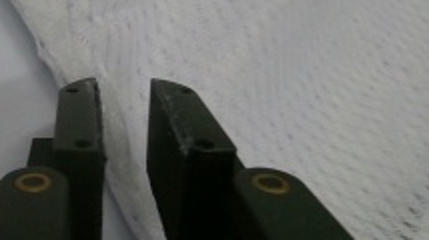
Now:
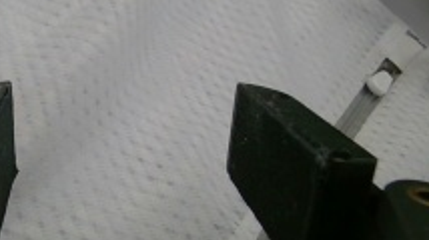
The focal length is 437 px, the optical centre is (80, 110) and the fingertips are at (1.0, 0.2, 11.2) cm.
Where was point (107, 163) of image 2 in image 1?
[294, 121]
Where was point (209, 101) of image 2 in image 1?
[387, 70]
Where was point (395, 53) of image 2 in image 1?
out of view
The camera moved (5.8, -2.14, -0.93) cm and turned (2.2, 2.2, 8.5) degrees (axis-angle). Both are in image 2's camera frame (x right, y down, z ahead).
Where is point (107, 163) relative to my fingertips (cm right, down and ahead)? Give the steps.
In image 1: (294, 121)
Lens distortion: small
Without the rotation = (294, 121) rotated by (-2.2, -2.2, -8.5) degrees = (274, 107)
Shift in x = 274 − 107 = 167 px
Pixels from centre = 274 − 80 = 194 px
Depth = (focal length × move right − pixels from centre × move ahead) / shift = (437 × 5.8 − 194 × (-0.93)) / 167 = (2534.6 − (-180.42)) / 167 = 2715.02 / 167 = 16.3 cm
Right of the camera = (x − centre x) × depth / focal length = (107 − 80) × 16.3 / 437 = 1.0 cm
Down from the camera = (y − centre y) × depth / focal length = (163 − 110) × 16.3 / 437 = 2.0 cm
Offset = (right, down, depth) − fingertips = (1.0, 2.0, 16.3) − (1.0, 0.2, 11.2) = (0.0, 1.8, 5.1) cm
Is that point where the fingertips would close? no
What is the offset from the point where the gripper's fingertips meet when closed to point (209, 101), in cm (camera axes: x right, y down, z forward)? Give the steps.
In image 1: (387, 70)
Lens distortion: small
Without the rotation = (387, 70) rotated by (-2.2, -2.2, -8.5) degrees = (354, 45)
Shift in x = 354 − 209 = 145 px
Pixels from centre = 354 − 80 = 274 px
Depth = (focal length × move right − pixels from centre × move ahead) / shift = (437 × 5.8 − 274 × (-0.93)) / 145 = (2534.6 − (-254.82)) / 145 = 2789.42 / 145 = 19.2 cm
Right of the camera = (x − centre x) × depth / focal length = (209 − 80) × 19.2 / 437 = 5.7 cm
Down from the camera = (y − centre y) × depth / focal length = (101 − 110) × 19.2 / 437 = -0.4 cm
Offset = (right, down, depth) − fingertips = (5.7, -0.4, 19.2) − (1.0, 0.2, 11.2) = (4.7, -0.6, 8.0) cm
Is that point where the fingertips would close? no
